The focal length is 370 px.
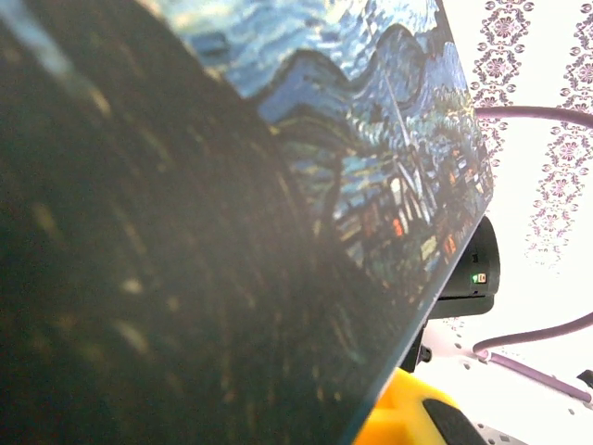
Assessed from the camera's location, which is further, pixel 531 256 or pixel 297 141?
pixel 531 256

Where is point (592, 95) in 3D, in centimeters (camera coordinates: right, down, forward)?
(47.0, -20.3, 56.1)

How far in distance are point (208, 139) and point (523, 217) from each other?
699mm

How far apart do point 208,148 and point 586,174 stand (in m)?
0.732

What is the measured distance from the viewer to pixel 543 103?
0.576 m

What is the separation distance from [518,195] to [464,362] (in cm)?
42.4

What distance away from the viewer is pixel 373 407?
0.062 meters

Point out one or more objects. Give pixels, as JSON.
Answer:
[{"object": "box", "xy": [185, 232]}]

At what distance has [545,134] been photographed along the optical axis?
0.584 metres

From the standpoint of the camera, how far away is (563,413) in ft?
0.964

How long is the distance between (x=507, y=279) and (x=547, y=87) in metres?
0.323

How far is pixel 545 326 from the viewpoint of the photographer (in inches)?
25.53

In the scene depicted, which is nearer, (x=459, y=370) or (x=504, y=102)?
(x=459, y=370)

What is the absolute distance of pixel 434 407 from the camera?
0.061 meters

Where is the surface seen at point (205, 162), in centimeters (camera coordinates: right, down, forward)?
(-1.1, -0.8, 4.7)

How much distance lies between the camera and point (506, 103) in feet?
1.922

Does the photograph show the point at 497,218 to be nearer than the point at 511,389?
No

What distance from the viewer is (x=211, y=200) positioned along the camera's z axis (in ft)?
0.154
